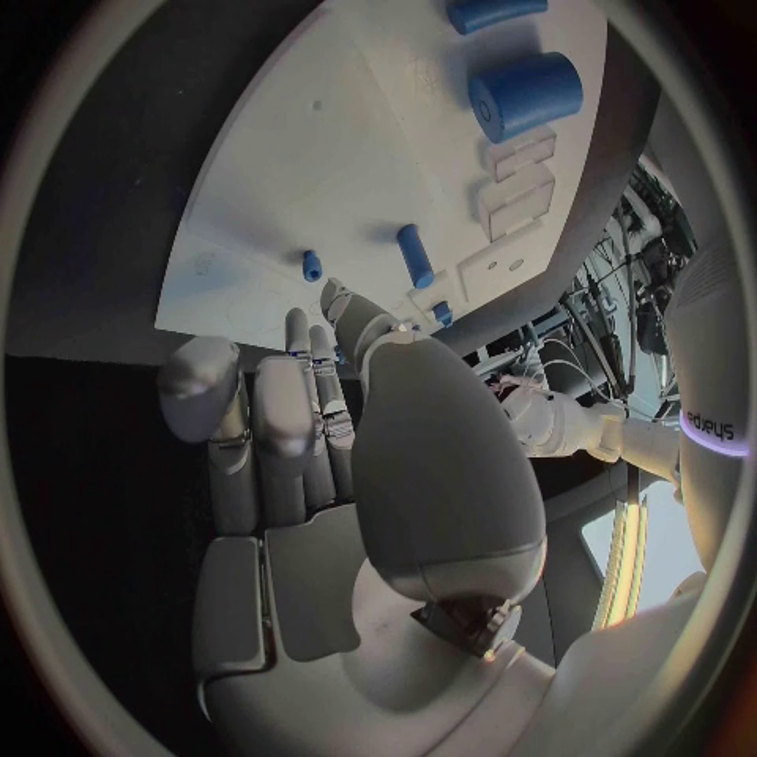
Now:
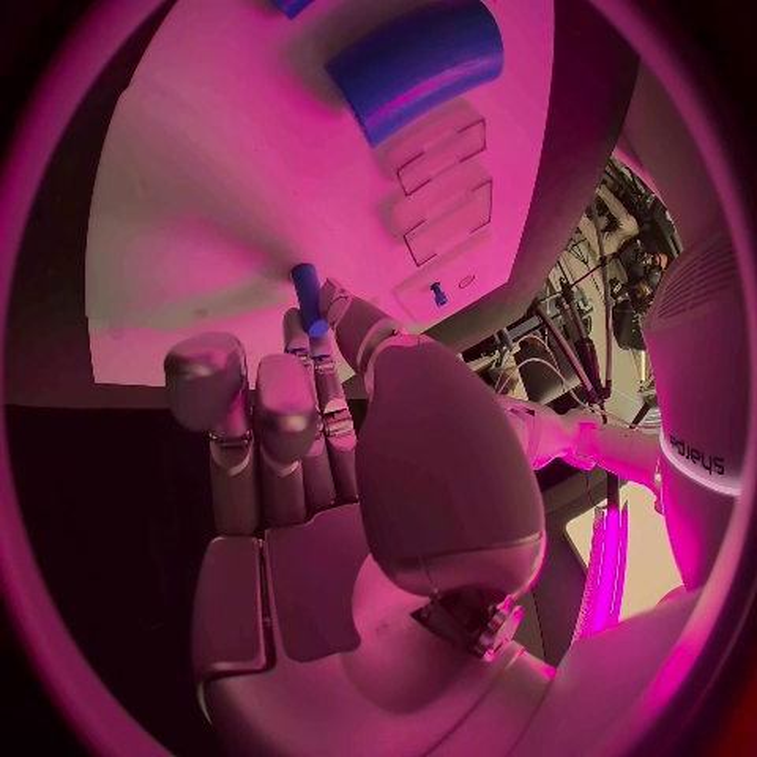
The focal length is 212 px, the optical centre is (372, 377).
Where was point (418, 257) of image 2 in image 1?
[493, 235]
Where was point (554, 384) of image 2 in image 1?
[579, 381]
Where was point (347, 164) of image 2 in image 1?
[459, 149]
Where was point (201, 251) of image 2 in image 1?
[325, 191]
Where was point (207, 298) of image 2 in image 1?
[311, 242]
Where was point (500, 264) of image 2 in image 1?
[543, 252]
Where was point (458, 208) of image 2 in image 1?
[527, 199]
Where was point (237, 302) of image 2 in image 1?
[336, 251]
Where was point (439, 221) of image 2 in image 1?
[513, 207]
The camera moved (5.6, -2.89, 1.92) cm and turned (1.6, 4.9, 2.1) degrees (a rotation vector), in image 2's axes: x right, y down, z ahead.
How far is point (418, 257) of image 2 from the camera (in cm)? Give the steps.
In image 1: (493, 235)
Lens distortion: too large to triangulate
Depth by eye: about 14.7 cm
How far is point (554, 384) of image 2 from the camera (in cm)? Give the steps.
In image 1: (579, 381)
Lens distortion: too large to triangulate
Depth by eye: about 118.8 cm
